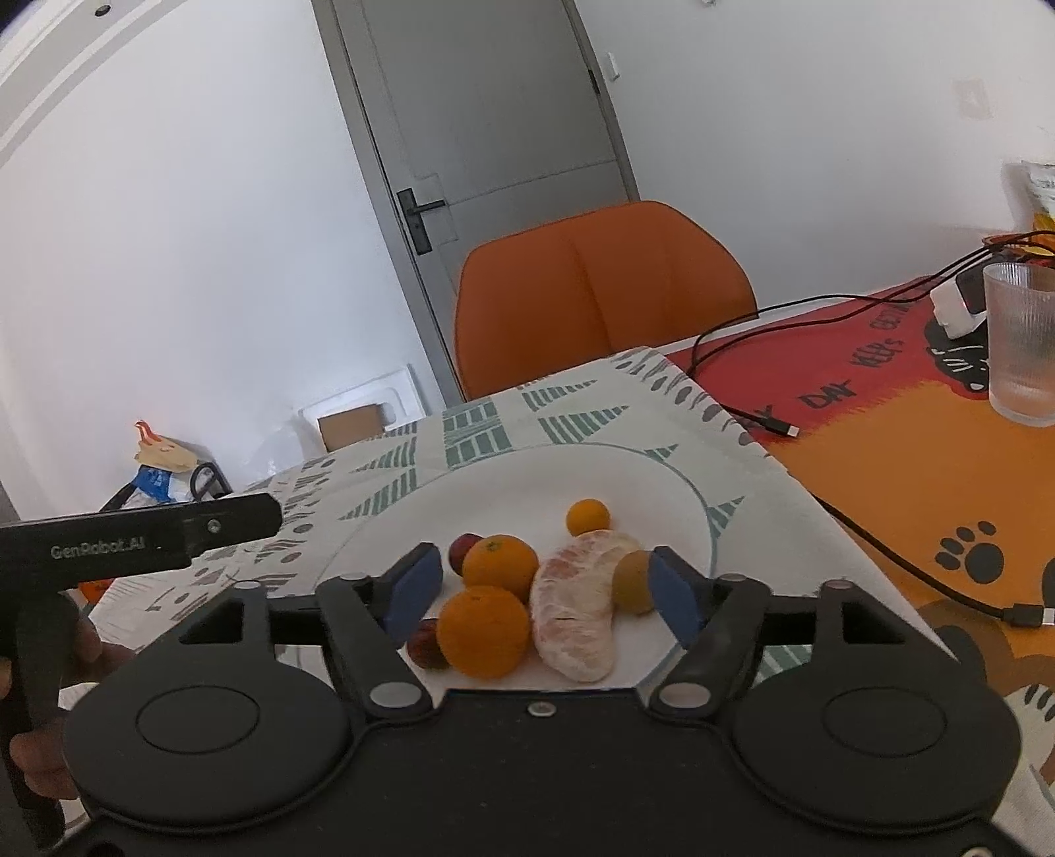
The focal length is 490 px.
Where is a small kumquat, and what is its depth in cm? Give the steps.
Location: (587, 516)
Edges: (565, 521), (609, 511)
Size in pixels = √((609 - 565)² + (521 - 511)²) = 45 px
True size ≈ 2.4 cm
Distance = focal length · true size / size in pixels = 490 · 2.4 / 45 = 26.1 cm
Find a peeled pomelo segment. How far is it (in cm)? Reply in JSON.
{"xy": [577, 614], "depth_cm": 20.2}
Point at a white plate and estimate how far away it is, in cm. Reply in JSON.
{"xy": [660, 488], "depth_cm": 24.1}
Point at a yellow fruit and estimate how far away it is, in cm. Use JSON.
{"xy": [632, 582], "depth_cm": 20.1}
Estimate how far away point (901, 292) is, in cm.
48.1
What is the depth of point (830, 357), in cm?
39.5
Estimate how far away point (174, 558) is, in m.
0.13
